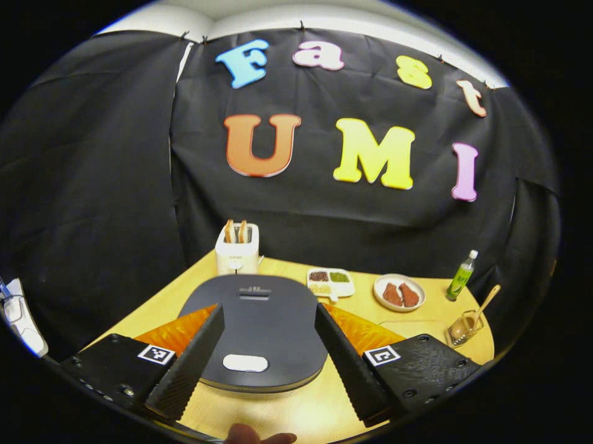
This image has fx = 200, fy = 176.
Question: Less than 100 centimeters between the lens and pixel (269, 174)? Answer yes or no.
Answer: Yes

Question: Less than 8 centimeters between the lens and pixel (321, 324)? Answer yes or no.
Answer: No

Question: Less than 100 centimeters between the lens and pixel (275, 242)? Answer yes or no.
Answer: Yes

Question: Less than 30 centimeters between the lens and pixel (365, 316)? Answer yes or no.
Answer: No

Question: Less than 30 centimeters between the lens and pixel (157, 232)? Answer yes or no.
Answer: No

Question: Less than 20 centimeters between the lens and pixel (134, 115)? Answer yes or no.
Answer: No

